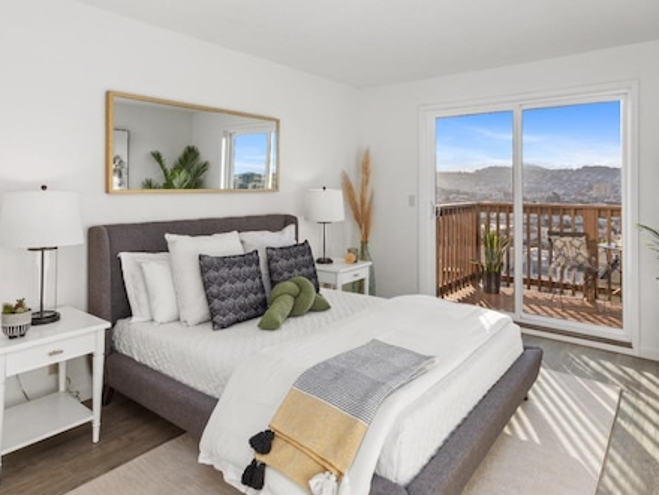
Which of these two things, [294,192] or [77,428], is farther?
[294,192]

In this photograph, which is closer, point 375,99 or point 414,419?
point 414,419

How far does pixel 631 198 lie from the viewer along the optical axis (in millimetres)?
3686

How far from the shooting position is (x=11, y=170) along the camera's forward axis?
2.54m

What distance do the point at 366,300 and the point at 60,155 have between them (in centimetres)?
215

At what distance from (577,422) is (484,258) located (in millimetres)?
2167

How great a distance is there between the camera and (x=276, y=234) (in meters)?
3.57

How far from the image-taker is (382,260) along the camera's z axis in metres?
5.14

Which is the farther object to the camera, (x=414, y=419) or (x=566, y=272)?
(x=566, y=272)

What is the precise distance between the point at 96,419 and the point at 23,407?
44 centimetres

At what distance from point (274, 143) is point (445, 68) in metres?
1.75

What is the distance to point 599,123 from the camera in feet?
12.7

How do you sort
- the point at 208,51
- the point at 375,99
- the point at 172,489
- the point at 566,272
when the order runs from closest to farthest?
the point at 172,489 < the point at 208,51 < the point at 566,272 < the point at 375,99

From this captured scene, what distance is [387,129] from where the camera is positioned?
4982 mm

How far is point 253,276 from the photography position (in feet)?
9.63

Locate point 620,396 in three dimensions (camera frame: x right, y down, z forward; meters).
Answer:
(1.90, 0.96, 3.07)

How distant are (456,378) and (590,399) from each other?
1.51 meters

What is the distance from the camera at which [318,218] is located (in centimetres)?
419

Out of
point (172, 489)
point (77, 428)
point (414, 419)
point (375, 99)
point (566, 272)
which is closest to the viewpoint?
point (414, 419)

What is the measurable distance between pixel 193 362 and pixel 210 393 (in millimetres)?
185

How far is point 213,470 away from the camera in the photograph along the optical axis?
2.29m

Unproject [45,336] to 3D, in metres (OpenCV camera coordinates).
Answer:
(-1.39, 0.43, 2.28)

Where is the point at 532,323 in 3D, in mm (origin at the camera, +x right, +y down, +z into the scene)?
(1912, 705, 4403)
